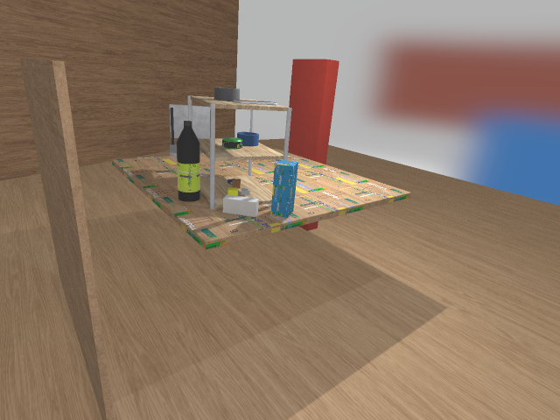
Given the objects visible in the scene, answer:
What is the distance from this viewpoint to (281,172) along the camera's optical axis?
121.6 cm

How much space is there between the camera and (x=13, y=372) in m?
1.303

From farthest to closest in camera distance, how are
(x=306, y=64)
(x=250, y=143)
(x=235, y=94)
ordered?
(x=306, y=64)
(x=250, y=143)
(x=235, y=94)

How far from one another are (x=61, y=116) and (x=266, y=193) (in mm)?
880

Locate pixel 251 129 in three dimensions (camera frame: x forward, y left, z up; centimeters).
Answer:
(164.1, 14.0, 39.4)

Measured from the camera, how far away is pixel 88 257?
2.695ft

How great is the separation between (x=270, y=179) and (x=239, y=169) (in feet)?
0.807

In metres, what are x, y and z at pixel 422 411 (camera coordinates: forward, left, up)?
(1.284, -0.547, -0.776)

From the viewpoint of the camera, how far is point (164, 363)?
4.592 feet

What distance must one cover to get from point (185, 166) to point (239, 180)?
28.3 centimetres

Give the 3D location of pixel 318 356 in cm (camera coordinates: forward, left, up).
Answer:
(150.3, -17.1, -66.0)

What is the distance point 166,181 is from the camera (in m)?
1.568

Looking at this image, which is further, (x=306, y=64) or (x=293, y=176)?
(x=306, y=64)

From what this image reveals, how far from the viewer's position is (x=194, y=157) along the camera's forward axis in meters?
1.291

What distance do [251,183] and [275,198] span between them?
14.77 inches

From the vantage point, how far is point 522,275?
2361mm

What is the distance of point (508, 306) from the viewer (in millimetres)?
1986

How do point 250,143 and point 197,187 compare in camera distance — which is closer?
point 197,187

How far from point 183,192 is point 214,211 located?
6.54 inches

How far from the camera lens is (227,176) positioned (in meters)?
1.682

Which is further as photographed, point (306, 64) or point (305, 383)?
point (306, 64)

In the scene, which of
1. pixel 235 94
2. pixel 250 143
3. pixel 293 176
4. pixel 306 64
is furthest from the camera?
pixel 306 64

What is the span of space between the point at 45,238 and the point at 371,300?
2211 millimetres
